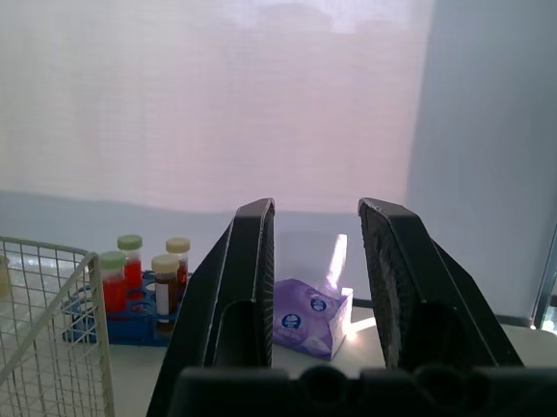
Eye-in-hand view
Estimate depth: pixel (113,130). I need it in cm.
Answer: Pixel (113,130) appears at a camera distance of 76.9 centimeters.
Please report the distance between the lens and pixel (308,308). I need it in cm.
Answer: From the lens, pixel (308,308) is about 54.2 centimeters away.
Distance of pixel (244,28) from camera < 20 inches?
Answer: Nope
